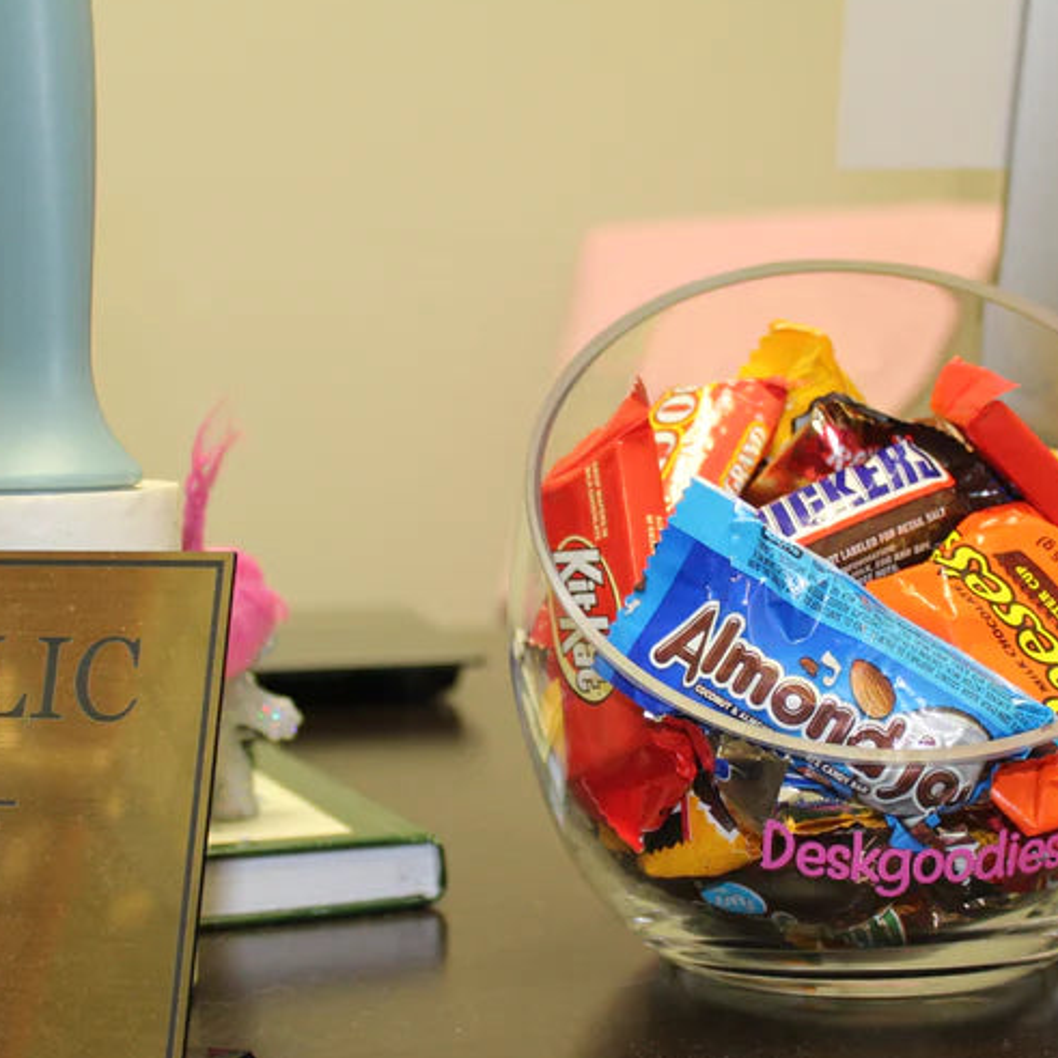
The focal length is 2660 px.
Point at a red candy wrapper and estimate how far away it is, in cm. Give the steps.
Pixel: (600, 582)
Edge pixels: (630, 393), (634, 850)
Size in pixels = √((634 − 630)² + (850 − 393)²) = 457 px
Real size ≈ 9.6 cm
Distance from the camera = focal length × real size / size in pixels = 2660 × 9.6 / 457 = 55.9 cm
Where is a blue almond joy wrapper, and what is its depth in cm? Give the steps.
Pixel: (809, 658)
Edge pixels: (649, 567), (985, 774)
Size in pixels = √((985 − 649)² + (774 − 567)²) = 395 px
Real size ≈ 7.9 cm
Distance from the camera = focal length × real size / size in pixels = 2660 × 7.9 / 395 = 53.2 cm
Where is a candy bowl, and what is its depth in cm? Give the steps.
Pixel: (858, 630)
Edge pixels: (755, 268), (962, 992)
Size in pixels = √((962 − 755)² + (992 − 268)²) = 753 px
Real size ≈ 15.9 cm
Distance from the camera = focal length × real size / size in pixels = 2660 × 15.9 / 753 = 56.2 cm
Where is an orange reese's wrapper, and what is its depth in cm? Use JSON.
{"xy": [1046, 649], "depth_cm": 55.7}
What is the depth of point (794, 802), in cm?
53.4
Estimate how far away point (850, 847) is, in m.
0.54
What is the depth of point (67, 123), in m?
0.55
